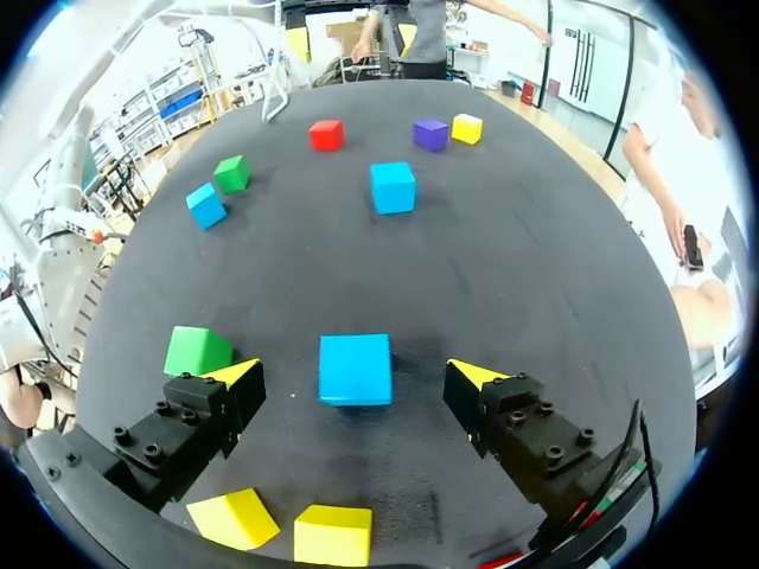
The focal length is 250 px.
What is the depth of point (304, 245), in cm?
18.4
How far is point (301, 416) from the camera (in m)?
0.115
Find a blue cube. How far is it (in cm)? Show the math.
Position in the image: (354, 369)
Edges: (318, 371), (392, 369)
Apparent size = √((392 - 318)² + (371 - 369)²) = 74 px
True size ≈ 3.1 cm
Depth = focal length · true size / apparent size = 250 · 3.1 / 74 = 10.5 cm
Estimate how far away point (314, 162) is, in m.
0.257
